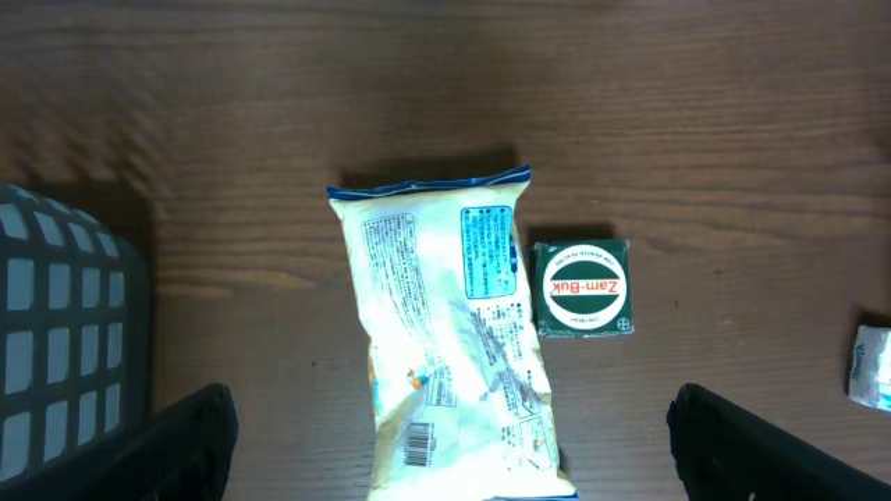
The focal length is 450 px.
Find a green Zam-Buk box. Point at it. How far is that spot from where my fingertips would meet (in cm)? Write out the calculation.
Where the fingertips would meet: at (444, 411), depth ~ 9.5 cm
Green Zam-Buk box: at (582, 280), depth ~ 29.8 cm
Ahead = object depth - fingertip depth = 29.8 - 9.5 = 20.3 cm
Right of the fingertips ~ 8.9 cm
Down from the fingertips ~ -1.4 cm
Straight-line distance = sqrt(ahead**2 + right**2 + down**2) = sqrt(20.3**2 + 8.9**2 + (-1.4)**2) = 22.2 cm
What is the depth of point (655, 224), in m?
0.326
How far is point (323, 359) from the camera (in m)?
0.317
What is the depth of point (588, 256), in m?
0.299
